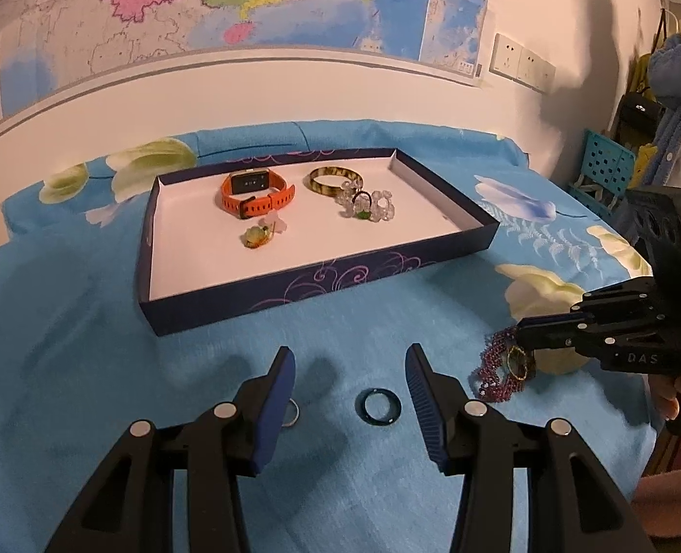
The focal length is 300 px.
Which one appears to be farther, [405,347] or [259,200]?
[259,200]

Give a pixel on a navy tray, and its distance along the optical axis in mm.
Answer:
[322,289], 200 mm

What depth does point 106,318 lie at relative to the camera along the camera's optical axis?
16.0cm

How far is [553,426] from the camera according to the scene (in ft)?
0.195

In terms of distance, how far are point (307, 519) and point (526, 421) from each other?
0.138m

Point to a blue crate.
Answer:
[604, 168]

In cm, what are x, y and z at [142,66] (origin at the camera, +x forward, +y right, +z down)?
(23.1, -24.1, -25.1)

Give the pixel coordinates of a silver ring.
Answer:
(294,413)

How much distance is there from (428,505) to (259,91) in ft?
1.442

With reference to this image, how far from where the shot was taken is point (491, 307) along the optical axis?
21.2 centimetres

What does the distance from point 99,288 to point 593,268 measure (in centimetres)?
50.7

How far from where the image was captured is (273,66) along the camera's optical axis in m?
0.309

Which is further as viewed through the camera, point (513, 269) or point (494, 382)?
point (513, 269)

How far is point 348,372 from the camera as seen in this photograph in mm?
163

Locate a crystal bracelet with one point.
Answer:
(368, 207)

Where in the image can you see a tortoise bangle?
(337, 181)

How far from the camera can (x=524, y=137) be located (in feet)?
1.894

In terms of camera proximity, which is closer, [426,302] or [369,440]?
[369,440]

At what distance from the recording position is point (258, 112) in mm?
345

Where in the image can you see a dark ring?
(365, 408)

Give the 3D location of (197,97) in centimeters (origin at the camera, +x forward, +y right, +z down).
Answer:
(29.5, -18.1, -22.5)

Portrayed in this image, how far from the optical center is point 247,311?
0.183 metres

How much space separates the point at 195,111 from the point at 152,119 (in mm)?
58
